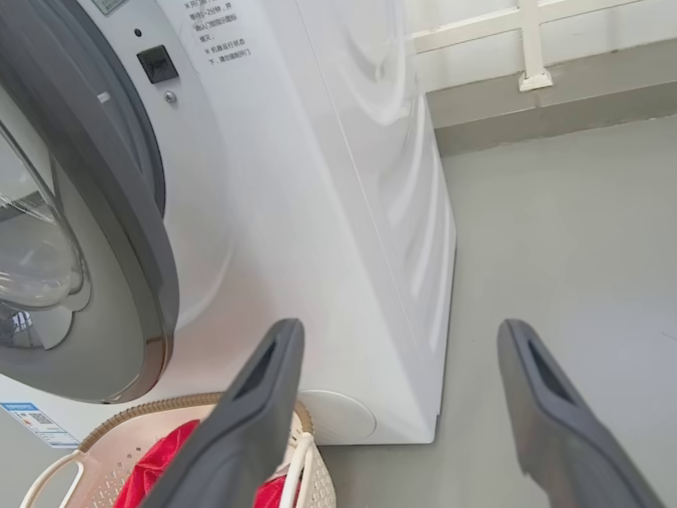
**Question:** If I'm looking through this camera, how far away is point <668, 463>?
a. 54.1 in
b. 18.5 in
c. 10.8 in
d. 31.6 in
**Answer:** b.

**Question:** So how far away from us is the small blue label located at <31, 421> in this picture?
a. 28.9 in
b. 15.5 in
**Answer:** a.

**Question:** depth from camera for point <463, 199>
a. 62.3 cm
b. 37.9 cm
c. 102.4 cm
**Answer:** c.

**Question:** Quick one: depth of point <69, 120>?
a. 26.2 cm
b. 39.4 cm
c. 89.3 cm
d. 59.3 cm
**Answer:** a.

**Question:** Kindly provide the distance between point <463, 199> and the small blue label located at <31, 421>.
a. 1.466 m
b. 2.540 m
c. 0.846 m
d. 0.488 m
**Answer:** c.

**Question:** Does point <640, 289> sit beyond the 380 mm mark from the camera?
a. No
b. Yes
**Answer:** b.

